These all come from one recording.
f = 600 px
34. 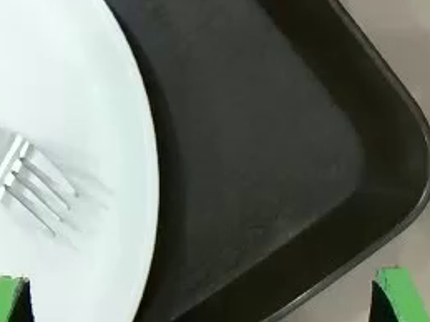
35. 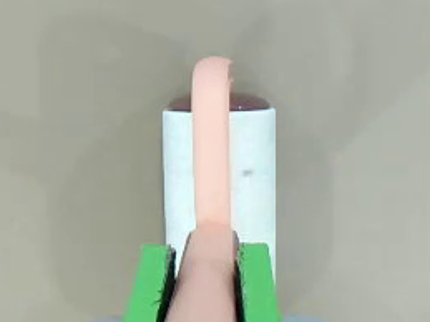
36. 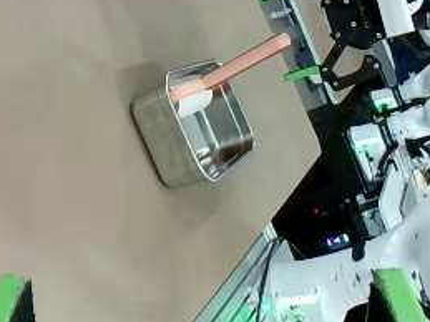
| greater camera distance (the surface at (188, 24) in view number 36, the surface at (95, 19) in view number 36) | surface at (188, 24) in view number 36 |
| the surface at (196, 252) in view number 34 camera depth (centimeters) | 24.0 |
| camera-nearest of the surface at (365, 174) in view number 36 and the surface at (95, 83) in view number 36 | surface at (95, 83) in view number 36 |
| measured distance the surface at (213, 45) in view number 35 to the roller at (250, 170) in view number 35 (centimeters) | 7.5 |
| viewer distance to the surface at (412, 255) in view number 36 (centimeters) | 99.2 |
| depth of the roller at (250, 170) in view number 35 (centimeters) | 20.4 |
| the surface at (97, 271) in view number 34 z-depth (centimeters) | 22.5 |
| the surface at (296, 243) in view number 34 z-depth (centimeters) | 23.4 |
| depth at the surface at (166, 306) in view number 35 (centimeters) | 13.5 |
